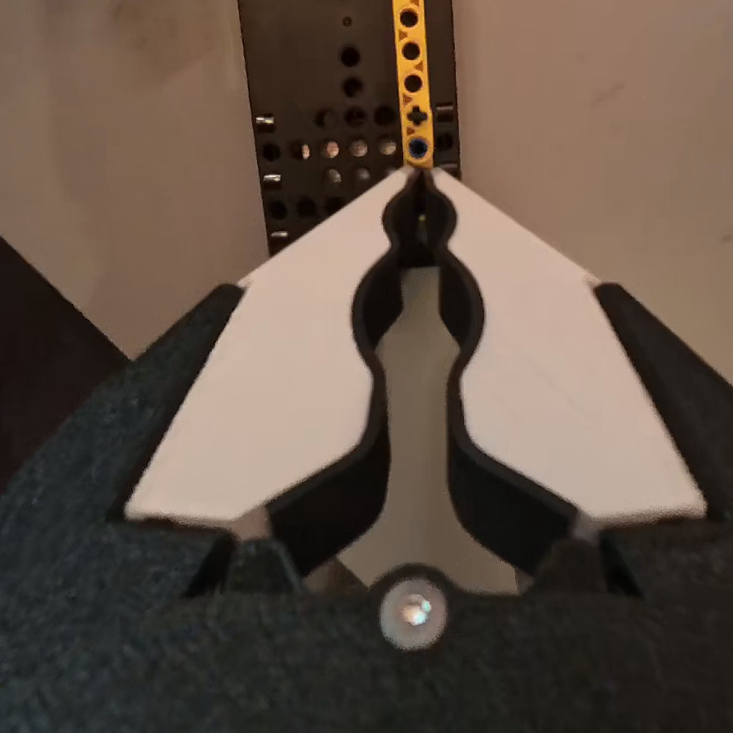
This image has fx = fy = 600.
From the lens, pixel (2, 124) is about 19 cm away.
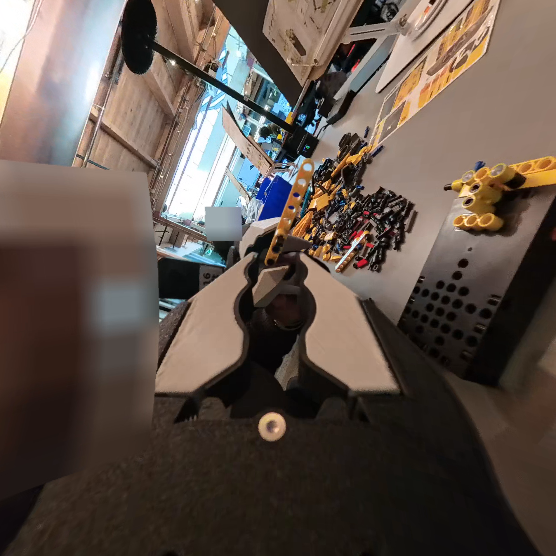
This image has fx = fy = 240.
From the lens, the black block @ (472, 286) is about 13 cm away.
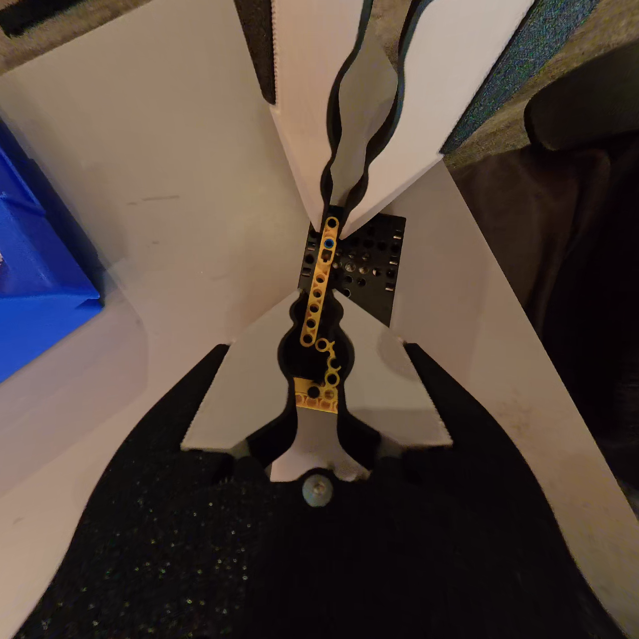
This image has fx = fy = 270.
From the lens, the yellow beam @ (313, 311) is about 14 cm away.
